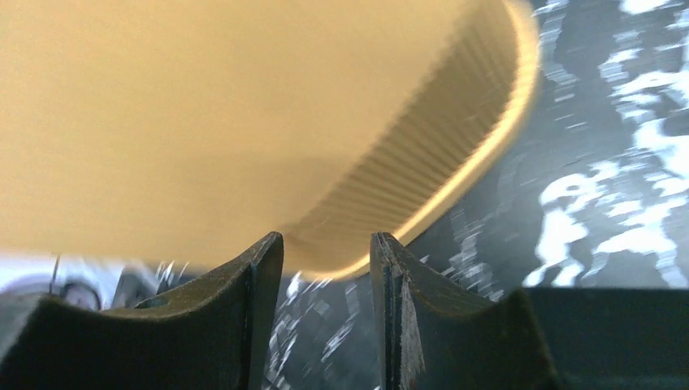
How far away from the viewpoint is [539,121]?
20.5cm

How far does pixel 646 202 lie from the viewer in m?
0.173

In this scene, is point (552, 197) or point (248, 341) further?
point (552, 197)

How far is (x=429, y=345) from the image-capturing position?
66mm

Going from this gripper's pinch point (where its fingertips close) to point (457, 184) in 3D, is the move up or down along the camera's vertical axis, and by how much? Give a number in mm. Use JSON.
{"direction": "up", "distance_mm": 26}

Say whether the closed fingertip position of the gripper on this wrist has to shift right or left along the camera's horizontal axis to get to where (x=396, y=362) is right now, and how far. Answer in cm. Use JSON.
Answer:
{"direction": "right", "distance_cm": 2.3}

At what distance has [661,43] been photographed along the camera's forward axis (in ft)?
0.586

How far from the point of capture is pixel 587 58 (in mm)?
196

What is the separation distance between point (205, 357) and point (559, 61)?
232mm

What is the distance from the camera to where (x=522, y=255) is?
20.0 cm

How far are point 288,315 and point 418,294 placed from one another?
229 millimetres

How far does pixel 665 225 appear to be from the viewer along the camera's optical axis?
0.551 feet

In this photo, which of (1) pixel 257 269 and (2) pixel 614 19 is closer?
(1) pixel 257 269

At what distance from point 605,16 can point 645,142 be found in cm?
7.5

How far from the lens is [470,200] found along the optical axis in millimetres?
220

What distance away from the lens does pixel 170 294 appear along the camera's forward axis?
82 millimetres

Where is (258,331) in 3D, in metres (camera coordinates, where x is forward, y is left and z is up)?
(0.113, 0.028, -0.042)

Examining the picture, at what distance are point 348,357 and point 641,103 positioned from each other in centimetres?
23.3

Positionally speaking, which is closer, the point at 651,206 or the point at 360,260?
the point at 651,206

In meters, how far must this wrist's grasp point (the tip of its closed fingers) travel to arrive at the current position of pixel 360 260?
0.088

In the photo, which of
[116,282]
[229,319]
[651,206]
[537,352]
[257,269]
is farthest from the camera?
[116,282]

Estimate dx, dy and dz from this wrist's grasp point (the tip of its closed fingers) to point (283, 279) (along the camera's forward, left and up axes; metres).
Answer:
(0.145, 0.043, -0.050)

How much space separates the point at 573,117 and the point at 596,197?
46 millimetres

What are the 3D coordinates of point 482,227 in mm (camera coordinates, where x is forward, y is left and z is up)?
(214, -84, -17)

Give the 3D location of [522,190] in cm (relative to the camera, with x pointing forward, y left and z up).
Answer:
(20.5, -10.3, 0.5)

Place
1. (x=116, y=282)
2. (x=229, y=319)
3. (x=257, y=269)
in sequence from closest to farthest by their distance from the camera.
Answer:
(x=229, y=319) < (x=257, y=269) < (x=116, y=282)

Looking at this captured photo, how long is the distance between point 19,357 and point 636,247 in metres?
0.224
